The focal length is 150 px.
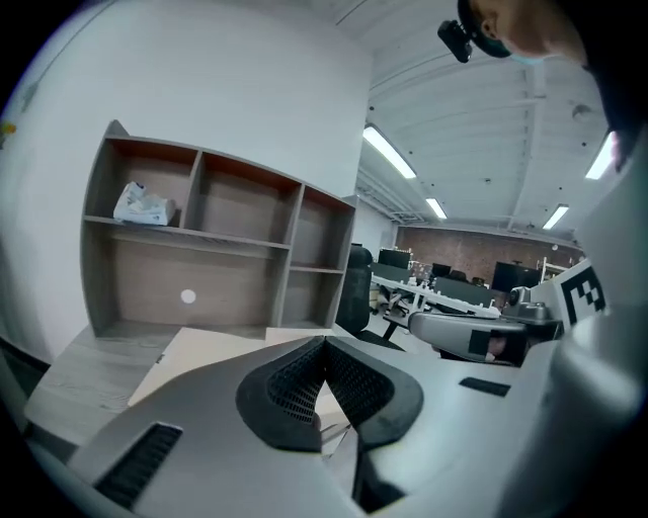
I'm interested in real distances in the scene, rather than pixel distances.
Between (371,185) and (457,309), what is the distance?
2911 millimetres

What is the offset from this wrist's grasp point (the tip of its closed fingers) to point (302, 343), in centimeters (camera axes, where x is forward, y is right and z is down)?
(-0.9, -2.2, 0.6)

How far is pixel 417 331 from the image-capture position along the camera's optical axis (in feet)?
0.427

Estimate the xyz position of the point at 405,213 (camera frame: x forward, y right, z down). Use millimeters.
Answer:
(4204, 2542, -1399)

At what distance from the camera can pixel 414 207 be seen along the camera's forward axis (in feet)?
12.613

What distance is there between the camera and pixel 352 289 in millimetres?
1171

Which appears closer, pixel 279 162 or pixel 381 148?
pixel 279 162

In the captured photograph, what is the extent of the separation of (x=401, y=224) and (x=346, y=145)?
4783 millimetres

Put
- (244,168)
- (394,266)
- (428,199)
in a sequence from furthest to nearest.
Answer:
(428,199) > (394,266) > (244,168)

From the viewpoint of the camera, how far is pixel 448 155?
168.7 cm

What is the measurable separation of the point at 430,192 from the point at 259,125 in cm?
384.7

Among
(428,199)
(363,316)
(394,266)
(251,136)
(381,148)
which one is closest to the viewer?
(251,136)

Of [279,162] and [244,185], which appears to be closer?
[244,185]

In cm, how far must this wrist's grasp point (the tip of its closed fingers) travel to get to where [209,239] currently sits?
50.4

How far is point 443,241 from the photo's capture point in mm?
3730

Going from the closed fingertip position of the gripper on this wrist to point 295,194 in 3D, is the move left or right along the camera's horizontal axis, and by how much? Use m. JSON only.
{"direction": "left", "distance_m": 0.098}

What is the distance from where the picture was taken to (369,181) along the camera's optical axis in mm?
3002

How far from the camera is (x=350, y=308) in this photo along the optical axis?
1155 mm

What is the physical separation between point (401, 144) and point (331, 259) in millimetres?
2435

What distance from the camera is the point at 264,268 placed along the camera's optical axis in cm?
57.2

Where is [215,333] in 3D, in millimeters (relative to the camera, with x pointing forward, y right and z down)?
(429, -361, 250)

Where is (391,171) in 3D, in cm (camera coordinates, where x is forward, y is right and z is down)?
(260.0, 136.1, -173.6)

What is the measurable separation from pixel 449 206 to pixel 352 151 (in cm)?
406.2

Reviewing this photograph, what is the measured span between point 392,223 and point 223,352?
5591mm

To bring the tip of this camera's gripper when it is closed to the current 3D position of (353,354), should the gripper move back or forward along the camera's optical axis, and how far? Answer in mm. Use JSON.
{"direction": "back", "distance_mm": 30}

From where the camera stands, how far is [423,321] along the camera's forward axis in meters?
0.126

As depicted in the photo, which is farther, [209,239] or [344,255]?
[344,255]
